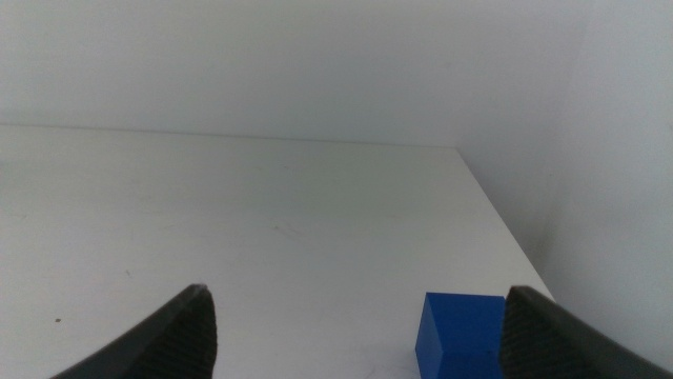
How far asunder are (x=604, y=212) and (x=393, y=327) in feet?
1.11

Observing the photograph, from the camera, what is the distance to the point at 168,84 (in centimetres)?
60.8

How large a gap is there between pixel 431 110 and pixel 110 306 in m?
0.46

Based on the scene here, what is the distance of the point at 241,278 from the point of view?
1.253ft

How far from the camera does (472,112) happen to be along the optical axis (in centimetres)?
64.2

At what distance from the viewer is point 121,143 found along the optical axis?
0.58m

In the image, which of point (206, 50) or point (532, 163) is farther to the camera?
point (532, 163)

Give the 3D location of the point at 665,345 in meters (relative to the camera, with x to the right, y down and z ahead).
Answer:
(0.302, 0.145, 0.437)

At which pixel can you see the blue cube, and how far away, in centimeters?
[460, 336], 26.5 centimeters

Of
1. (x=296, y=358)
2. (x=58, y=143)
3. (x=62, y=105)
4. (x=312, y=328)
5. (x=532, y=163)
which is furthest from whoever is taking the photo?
(x=532, y=163)

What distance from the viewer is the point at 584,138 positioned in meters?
0.59

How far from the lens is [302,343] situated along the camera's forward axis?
0.33 meters

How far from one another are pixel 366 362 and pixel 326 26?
413mm

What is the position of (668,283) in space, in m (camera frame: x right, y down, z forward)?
(0.306, 0.088, 0.440)

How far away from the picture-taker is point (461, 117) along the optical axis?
2.115 ft

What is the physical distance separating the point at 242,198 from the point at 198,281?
0.14m

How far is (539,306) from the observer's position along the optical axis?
0.10 metres

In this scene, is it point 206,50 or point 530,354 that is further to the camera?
point 206,50
